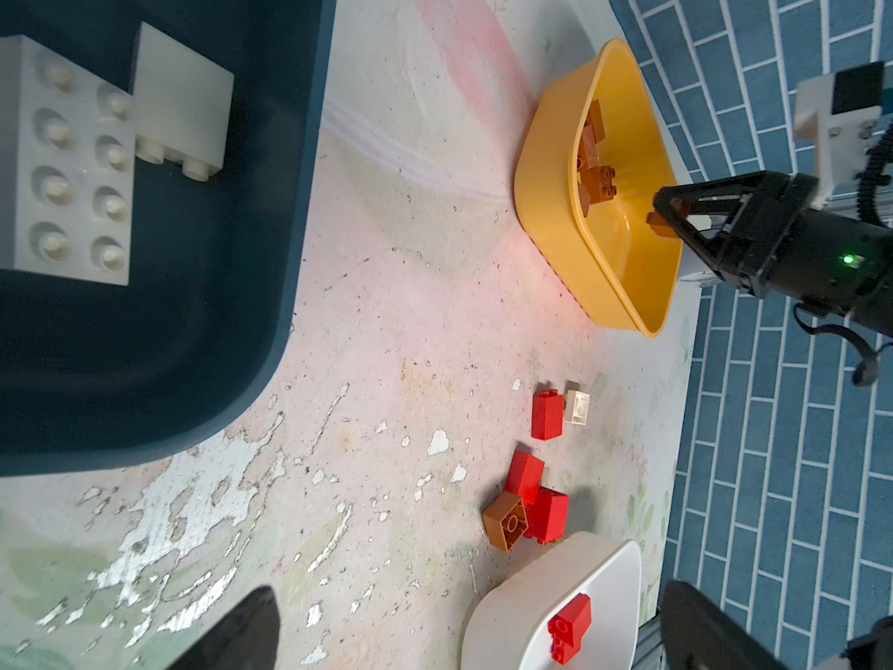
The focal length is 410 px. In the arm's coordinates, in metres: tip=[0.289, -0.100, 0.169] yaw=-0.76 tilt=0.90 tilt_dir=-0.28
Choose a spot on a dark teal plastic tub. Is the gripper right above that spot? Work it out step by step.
Dark teal plastic tub: at (58, 374)
Going straight down, the gripper lands at: (232, 445)
Error right in the picture ≈ -0.058 m
Error up in the picture ≈ 0.040 m
Picture right, in the arm's axes = (cos(yaw), sin(yaw)) = (cos(-0.76), sin(-0.76)) = (0.725, -0.689)
Picture up, in the arm's axes = (-sin(yaw), cos(yaw)) = (0.689, 0.725)
Move = error right × picture right + error up × picture up = -0.058 × (0.725, -0.689) + 0.040 × (0.689, 0.725) = (-0.014, 0.069) m
Target = tip + move = (0.289, -0.100) + (-0.014, 0.069) = (0.275, -0.031) m
Distance to move = √((-0.014)² + 0.069²) = 0.070 m
Lined up (within 0.02 m)? 0.070 ≥ 0.02, so no
